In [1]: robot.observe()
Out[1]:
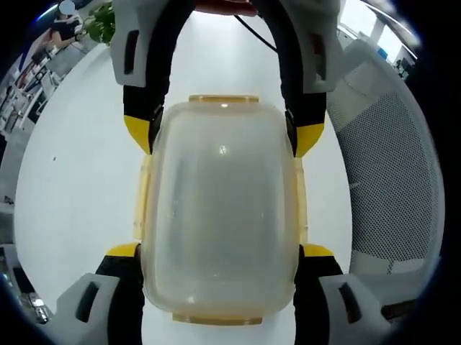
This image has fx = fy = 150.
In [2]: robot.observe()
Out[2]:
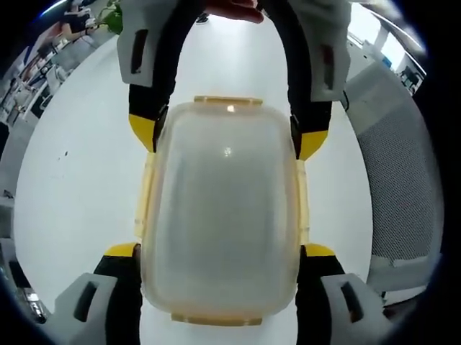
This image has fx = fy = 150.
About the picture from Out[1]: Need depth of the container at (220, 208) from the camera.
0.142 m
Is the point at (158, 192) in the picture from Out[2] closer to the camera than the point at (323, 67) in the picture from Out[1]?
no
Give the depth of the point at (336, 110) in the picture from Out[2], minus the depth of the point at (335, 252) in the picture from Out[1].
0.087 m
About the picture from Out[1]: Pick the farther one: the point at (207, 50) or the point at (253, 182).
the point at (207, 50)
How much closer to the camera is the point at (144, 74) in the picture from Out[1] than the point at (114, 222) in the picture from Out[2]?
0.091 m
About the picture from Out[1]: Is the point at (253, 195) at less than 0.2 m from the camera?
yes
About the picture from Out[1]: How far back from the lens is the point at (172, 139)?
0.154 m
